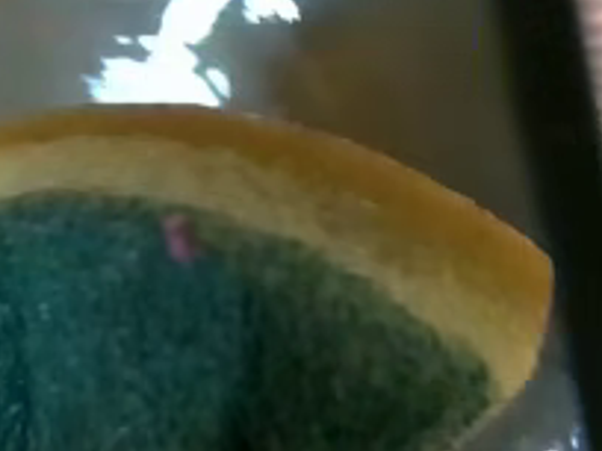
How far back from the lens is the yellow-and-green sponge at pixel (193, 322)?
About 3.3in
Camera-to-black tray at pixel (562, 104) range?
About 8.3in
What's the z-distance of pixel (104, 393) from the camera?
About 3.2in
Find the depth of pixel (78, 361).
About 3.2in
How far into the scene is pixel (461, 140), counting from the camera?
About 8.6in
